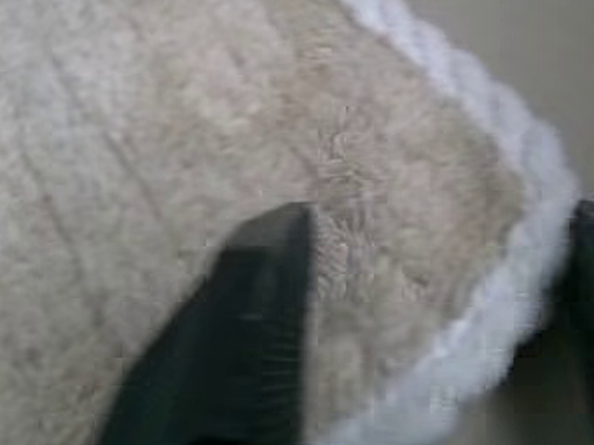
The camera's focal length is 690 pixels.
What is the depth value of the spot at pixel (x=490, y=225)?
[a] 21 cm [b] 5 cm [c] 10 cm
c
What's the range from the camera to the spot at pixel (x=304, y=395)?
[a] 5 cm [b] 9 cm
b
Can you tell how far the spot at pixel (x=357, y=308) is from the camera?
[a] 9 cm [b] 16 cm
a
